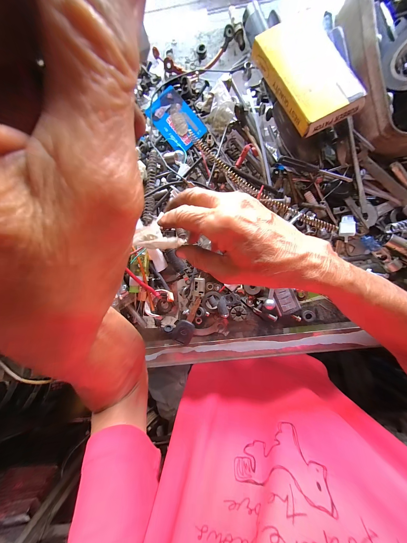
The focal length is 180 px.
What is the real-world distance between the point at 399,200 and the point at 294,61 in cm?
21.4

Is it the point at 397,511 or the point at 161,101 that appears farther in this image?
the point at 161,101

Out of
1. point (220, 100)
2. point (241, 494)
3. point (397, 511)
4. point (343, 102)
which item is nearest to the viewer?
point (397, 511)

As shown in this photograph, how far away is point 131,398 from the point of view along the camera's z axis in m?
0.212

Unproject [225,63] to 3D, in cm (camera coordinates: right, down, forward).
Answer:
(3.4, -32.2, 28.2)

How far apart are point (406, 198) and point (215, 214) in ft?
0.904

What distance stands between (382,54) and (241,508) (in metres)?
0.506

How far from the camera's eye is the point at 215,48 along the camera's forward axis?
0.924ft

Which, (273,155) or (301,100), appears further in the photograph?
(273,155)

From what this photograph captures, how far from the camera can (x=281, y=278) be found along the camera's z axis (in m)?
0.144

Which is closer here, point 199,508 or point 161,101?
point 199,508

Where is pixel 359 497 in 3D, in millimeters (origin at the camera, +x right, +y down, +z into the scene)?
(138, 200, 162)

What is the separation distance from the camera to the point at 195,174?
278mm

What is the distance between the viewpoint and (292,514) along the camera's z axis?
0.510 ft

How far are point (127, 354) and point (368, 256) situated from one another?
0.337 m

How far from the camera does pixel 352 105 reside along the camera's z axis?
0.684 feet

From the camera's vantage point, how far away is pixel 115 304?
0.832 ft

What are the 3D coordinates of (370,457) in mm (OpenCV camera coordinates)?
(160, 178, 175)

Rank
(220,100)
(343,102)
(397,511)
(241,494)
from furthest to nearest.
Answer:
(220,100) → (343,102) → (241,494) → (397,511)

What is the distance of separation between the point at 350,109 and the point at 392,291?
0.209 metres

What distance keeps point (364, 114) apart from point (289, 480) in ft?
1.407

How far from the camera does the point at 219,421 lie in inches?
10.24

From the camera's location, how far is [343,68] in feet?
0.692
